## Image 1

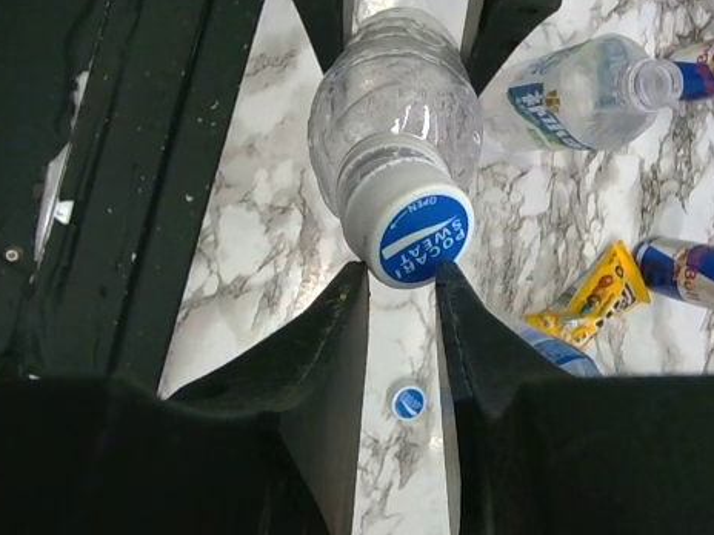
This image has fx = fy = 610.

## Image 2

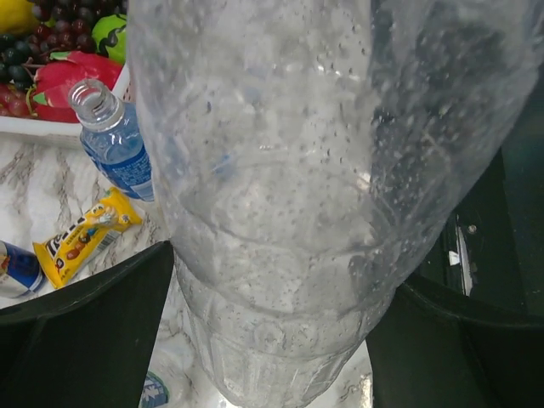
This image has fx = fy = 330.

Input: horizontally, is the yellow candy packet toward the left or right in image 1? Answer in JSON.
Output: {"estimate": "right"}
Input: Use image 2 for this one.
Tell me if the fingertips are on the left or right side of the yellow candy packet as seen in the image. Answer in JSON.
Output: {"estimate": "right"}
